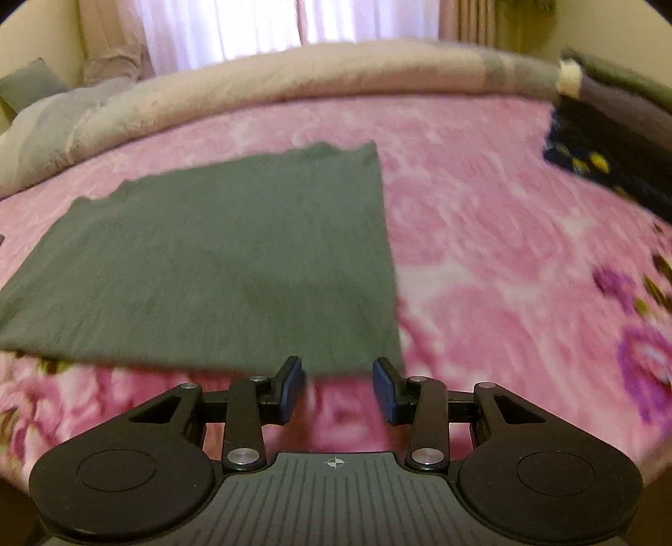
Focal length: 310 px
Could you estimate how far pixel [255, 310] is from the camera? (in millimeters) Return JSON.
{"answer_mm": 190}
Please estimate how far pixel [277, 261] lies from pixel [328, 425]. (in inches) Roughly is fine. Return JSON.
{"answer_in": 5}
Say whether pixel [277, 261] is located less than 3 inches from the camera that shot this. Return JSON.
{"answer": false}
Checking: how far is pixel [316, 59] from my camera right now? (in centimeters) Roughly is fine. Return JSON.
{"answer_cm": 58}
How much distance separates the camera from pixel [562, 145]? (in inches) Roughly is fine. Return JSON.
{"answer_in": 13}
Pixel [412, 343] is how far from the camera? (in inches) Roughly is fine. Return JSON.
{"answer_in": 7}
